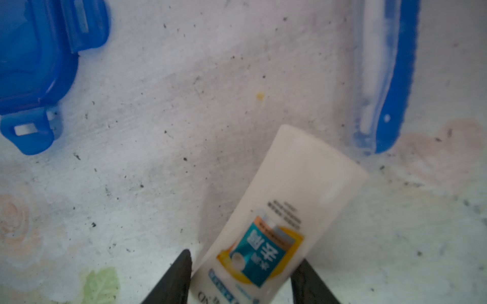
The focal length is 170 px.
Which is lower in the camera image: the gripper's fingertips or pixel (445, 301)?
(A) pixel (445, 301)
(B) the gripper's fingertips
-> A
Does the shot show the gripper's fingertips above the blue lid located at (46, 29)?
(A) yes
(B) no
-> B
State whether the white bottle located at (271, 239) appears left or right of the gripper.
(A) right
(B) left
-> A
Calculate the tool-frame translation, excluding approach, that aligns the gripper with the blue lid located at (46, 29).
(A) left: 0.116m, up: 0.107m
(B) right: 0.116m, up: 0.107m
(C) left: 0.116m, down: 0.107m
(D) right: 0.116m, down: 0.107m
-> A
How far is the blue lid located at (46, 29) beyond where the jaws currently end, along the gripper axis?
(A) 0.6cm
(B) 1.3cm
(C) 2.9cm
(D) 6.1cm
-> D
